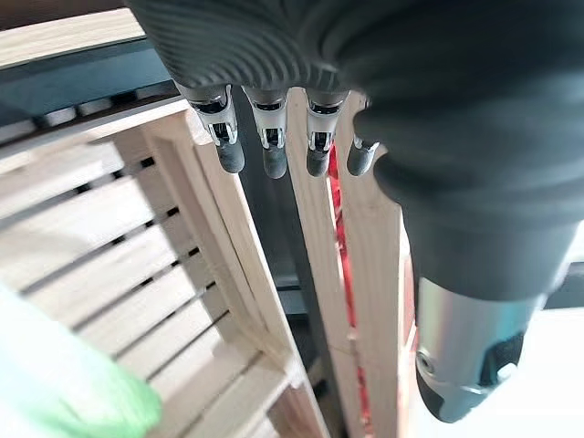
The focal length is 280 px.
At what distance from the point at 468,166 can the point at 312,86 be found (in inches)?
1.98

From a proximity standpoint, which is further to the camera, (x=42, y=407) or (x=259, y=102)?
(x=42, y=407)

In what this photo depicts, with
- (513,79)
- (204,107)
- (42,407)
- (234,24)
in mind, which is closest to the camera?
(513,79)

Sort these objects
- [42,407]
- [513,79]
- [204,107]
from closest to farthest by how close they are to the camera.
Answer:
[513,79], [204,107], [42,407]

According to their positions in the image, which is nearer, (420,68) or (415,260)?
(420,68)

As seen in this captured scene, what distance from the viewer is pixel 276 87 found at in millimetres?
85

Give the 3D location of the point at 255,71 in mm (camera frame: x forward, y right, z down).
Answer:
(79, -12, -46)

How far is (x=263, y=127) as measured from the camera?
0.163 meters

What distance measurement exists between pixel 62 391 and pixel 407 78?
0.396 meters

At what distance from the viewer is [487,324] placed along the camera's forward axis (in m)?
0.072

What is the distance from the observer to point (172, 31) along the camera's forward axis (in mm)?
71

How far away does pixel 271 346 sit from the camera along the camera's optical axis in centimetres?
53.2

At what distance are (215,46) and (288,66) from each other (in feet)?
0.063

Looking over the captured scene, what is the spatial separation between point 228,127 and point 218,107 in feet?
0.059

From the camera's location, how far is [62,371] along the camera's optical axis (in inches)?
11.46

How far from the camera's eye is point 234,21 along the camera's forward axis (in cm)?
6.5

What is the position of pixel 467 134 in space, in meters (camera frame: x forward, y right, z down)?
(0.051, 0.030, -0.018)

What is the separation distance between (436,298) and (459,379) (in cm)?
3.0

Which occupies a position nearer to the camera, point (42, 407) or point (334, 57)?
point (334, 57)

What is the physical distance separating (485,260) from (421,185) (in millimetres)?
22

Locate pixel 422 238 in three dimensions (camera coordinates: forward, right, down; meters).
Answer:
(0.068, 0.029, 0.001)

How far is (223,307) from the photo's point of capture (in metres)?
0.526

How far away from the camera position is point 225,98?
126 millimetres
